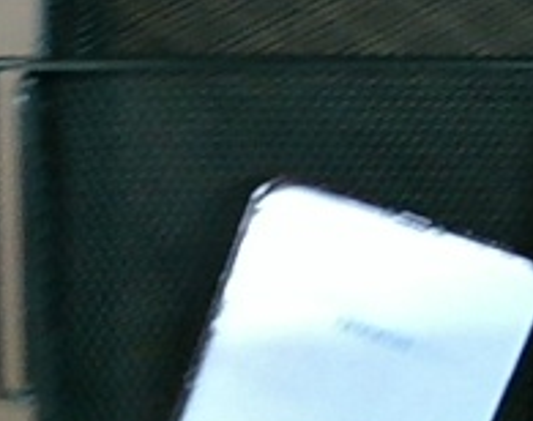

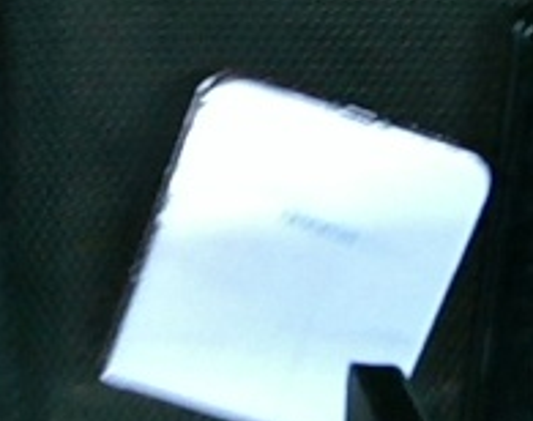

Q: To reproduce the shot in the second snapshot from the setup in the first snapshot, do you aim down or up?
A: down
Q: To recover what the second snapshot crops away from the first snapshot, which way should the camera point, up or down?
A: up
